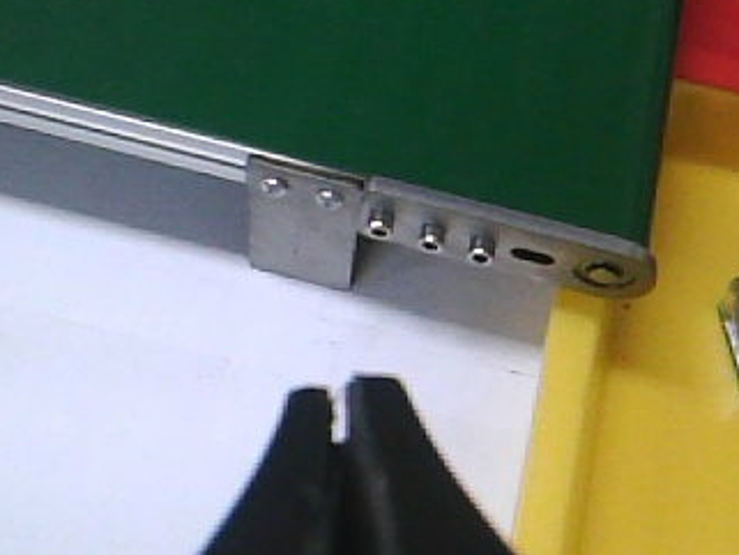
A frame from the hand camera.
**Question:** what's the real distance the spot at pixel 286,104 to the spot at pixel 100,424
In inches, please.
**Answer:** 4.4

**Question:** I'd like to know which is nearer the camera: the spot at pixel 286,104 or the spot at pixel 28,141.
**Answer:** spot at pixel 286,104

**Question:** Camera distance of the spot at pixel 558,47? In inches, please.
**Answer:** 12.6

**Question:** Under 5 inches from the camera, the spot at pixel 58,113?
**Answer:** nope

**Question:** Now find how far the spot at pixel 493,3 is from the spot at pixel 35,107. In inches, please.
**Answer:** 5.3

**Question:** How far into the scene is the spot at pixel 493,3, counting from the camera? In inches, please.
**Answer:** 12.9

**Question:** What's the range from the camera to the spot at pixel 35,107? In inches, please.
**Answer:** 12.0

